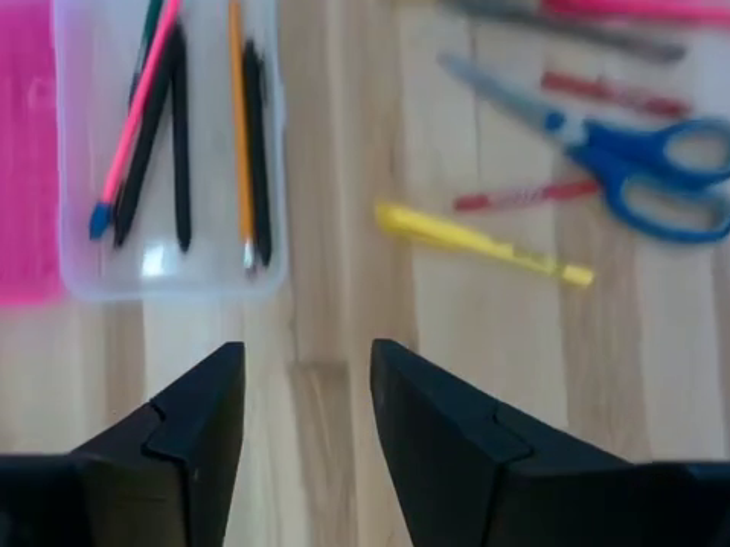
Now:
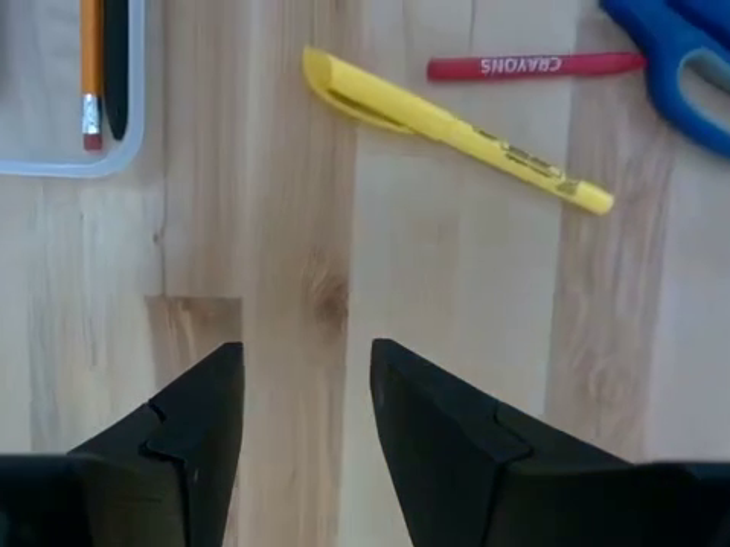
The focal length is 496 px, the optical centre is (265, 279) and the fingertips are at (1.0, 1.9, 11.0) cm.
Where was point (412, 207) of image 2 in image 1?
[454, 292]
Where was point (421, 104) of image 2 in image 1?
[452, 226]
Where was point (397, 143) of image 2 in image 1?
[439, 252]
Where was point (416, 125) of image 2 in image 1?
[450, 239]
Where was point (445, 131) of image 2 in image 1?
[470, 241]
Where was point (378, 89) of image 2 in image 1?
[423, 220]
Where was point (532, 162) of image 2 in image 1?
[532, 256]
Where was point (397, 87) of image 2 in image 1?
[435, 217]
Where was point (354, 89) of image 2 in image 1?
[408, 221]
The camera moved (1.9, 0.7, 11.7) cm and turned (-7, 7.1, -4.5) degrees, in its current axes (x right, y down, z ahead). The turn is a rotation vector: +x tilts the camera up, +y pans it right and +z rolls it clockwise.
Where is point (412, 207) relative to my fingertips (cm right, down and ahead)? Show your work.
Match in image 1: (454, 292)
Lens distortion: small
With the camera's turn undone = (454, 292) rotated by (7, -7.1, 4.5) degrees = (388, 244)
Disparity in y = 244 - 207 = 37 px
Pixels from centre = 244 - 279 = -35 px
Depth = (focal length * move down - pixels from centre * move ahead) / disparity = (496 * 0.7 - (-35) * 11.7) / 37 = (347.2 - (-409.5)) / 37 = 756.7 / 37 = 20.5 cm
Right of the camera = (x - centre x) * depth / focal length = (412 - 265) * 20.5 / 496 = 6.1 cm
Down from the camera = (y - centre y) * depth / focal length = (207 - 279) * 20.5 / 496 = -3.0 cm
Offset = (right, down, depth) - fingertips = (6.1, -3.0, 20.5) - (1.0, 1.9, 11.0) = (5.1, -4.9, 9.5) cm
Between the fingers? no
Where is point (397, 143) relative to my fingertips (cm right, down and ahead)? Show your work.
Match in image 1: (439, 252)
Lens distortion: small
With the camera's turn undone = (439, 252) rotated by (7, -7.1, 4.5) degrees = (378, 204)
Disparity in y = 204 - 143 = 61 px
Pixels from centre = 204 - 279 = -75 px
Depth = (focal length * move down - pixels from centre * move ahead) / disparity = (496 * 0.7 - (-75) * 11.7) / 61 = (347.2 - (-877.5)) / 61 = 1224.7 / 61 = 20.1 cm
Right of the camera = (x - centre x) * depth / focal length = (397 - 265) * 20.1 / 496 = 5.3 cm
Down from the camera = (y - centre y) * depth / focal length = (143 - 279) * 20.1 / 496 = -5.5 cm
Offset = (right, down, depth) - fingertips = (5.3, -5.5, 20.1) - (1.0, 1.9, 11.0) = (4.3, -7.4, 9.1) cm
Between the fingers? no
